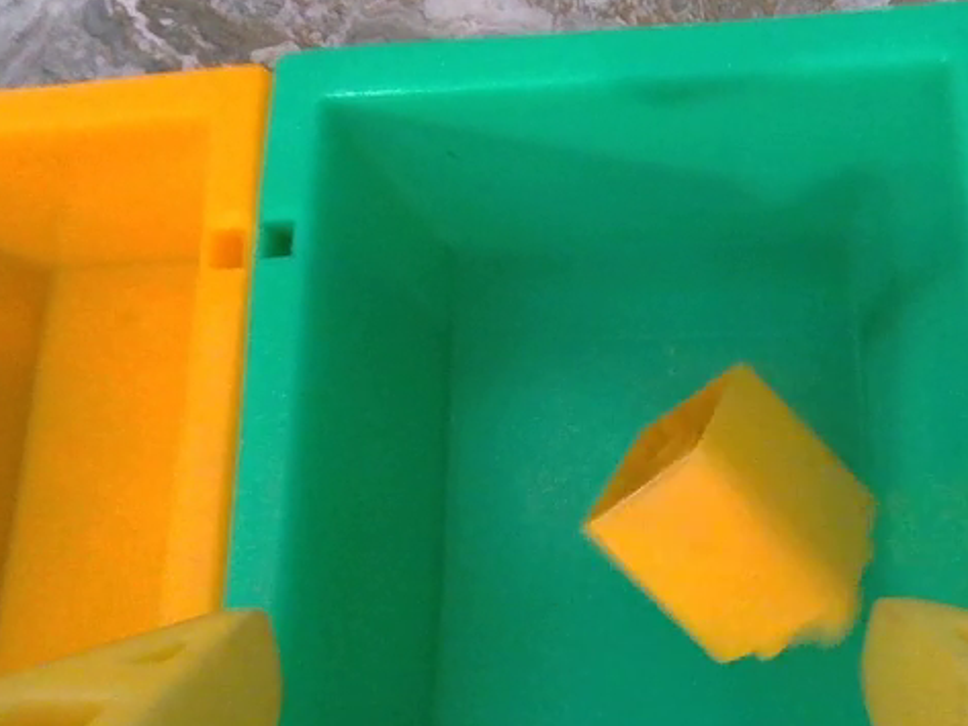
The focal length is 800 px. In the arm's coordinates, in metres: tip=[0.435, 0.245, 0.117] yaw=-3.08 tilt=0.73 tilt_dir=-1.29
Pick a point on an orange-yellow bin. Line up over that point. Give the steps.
Orange-yellow bin: pixel (78, 217)
Spot straight below the gripper: (649, 601)
Error right in the image ≈ -0.123 m
Error up in the image ≈ 0.088 m
Image right, in the arm's axes = (cos(yaw), sin(yaw)) = (cos(-3.08), sin(-3.08)) = (-0.998, -0.062)
Image up, in the arm's axes = (-sin(yaw), cos(yaw)) = (0.062, -0.998)
Move = error right * image right + error up * image up = -0.123 * (-0.998, -0.062) + 0.088 * (0.062, -0.998) = (0.128, -0.080) m
Goal = tip + move = (0.435, 0.245) + (0.128, -0.080) = (0.563, 0.165) m
Distance to move = sqrt(0.128^2 + (-0.080)^2) = 0.151 m
Lined up already (within 0.02 m)? 0.151 >= 0.02, so no
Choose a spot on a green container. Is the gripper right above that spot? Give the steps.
Green container: pixel (524, 238)
Spot straight below the gripper: (649, 601)
Error right in the image ≈ -0.024 m
Error up in the image ≈ 0.084 m
Image right, in the arm's axes = (cos(yaw), sin(yaw)) = (cos(-3.08), sin(-3.08)) = (-0.998, -0.062)
Image up, in the arm's axes = (-sin(yaw), cos(yaw)) = (0.062, -0.998)
Move = error right * image right + error up * image up = -0.024 * (-0.998, -0.062) + 0.084 * (0.062, -0.998) = (0.029, -0.082) m
Goal = tip + move = (0.435, 0.245) + (0.029, -0.082) = (0.464, 0.163) m
Distance to move = sqrt(0.029^2 + (-0.082)^2) = 0.087 m
Lined up (within 0.02 m)? 0.087 >= 0.02, so no
